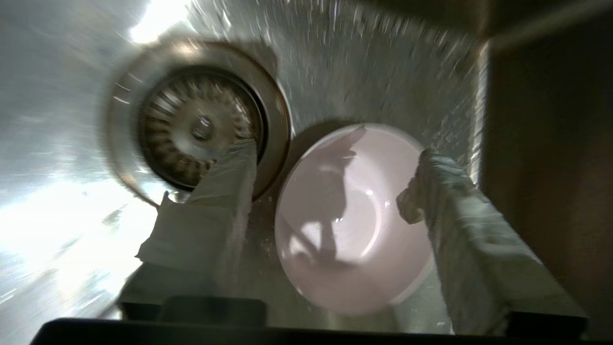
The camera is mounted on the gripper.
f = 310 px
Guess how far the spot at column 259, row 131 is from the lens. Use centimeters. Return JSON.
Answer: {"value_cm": 25.1}
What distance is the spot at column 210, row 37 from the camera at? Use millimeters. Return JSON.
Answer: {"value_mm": 241}
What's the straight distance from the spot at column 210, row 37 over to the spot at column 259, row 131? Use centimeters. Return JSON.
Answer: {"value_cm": 8.2}
